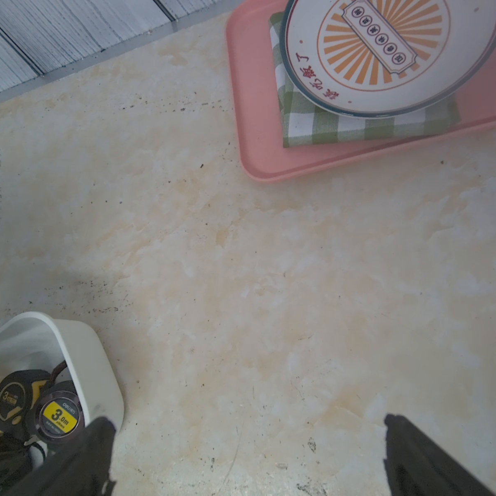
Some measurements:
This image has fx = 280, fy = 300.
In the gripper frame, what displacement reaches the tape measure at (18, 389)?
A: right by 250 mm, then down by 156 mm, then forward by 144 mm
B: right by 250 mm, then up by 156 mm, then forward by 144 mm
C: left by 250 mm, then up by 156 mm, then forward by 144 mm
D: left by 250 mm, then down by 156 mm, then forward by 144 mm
D: left by 250 mm, then down by 156 mm, then forward by 144 mm
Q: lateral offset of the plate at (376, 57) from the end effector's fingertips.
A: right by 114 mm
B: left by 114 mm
A: right by 114 mm
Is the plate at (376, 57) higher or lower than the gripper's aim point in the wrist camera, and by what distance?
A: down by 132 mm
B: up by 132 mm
B: up by 132 mm
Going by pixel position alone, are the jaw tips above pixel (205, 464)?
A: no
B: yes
B: yes
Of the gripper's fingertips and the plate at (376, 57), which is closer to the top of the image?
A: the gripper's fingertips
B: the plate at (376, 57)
B: the plate at (376, 57)
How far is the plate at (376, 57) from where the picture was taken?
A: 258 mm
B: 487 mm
A: 258 mm
